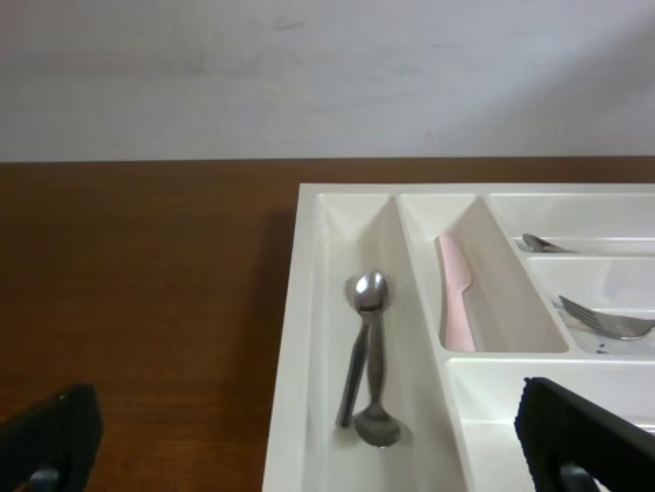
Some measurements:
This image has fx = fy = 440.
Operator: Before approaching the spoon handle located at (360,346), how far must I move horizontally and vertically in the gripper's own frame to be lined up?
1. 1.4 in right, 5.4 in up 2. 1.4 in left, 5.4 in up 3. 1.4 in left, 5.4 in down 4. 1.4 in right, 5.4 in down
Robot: 4. 1.4 in right, 5.4 in down
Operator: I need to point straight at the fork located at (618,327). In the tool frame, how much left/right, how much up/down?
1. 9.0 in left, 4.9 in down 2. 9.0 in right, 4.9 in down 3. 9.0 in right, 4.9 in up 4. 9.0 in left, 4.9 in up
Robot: 2. 9.0 in right, 4.9 in down
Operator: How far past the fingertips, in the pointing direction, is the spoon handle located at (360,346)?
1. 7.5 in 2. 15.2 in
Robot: 1. 7.5 in
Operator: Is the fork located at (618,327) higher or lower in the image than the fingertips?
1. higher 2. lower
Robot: 1. higher
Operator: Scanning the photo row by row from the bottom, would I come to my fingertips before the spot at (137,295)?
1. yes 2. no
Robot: 1. yes
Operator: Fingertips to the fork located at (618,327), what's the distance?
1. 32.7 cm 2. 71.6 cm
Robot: 1. 32.7 cm
